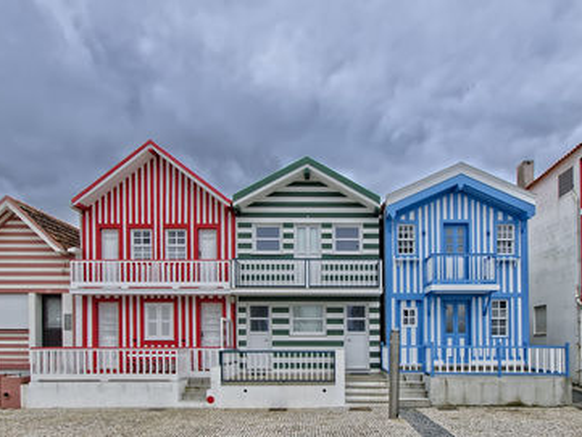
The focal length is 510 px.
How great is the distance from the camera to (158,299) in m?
17.2

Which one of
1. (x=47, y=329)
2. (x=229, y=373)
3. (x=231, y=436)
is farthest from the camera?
(x=47, y=329)

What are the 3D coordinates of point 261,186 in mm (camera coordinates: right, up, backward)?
(-973, 1073, -17079)

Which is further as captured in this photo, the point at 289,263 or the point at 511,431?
the point at 289,263

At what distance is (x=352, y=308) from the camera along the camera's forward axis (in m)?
17.4

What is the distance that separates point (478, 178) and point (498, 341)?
5.52 m

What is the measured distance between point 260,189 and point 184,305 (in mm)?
4668

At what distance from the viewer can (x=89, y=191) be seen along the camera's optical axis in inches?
664

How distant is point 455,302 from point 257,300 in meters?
6.69

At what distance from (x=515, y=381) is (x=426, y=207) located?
605cm

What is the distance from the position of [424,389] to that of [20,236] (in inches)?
565

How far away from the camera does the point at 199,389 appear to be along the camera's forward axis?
15.5m

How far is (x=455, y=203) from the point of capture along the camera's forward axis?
17664 millimetres

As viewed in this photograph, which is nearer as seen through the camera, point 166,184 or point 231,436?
point 231,436

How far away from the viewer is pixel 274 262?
54.4 ft

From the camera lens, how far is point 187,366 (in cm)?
1581

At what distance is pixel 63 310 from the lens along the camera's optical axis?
56.7ft

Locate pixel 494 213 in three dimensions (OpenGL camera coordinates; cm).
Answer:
(694, 16, -1766)

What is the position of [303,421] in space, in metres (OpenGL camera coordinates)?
(0.33, -5.21, -13.16)

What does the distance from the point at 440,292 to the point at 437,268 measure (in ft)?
2.62

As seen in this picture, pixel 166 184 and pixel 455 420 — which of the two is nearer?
pixel 455 420

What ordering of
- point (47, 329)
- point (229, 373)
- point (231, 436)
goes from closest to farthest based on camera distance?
1. point (231, 436)
2. point (229, 373)
3. point (47, 329)

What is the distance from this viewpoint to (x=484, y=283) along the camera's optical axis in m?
16.2
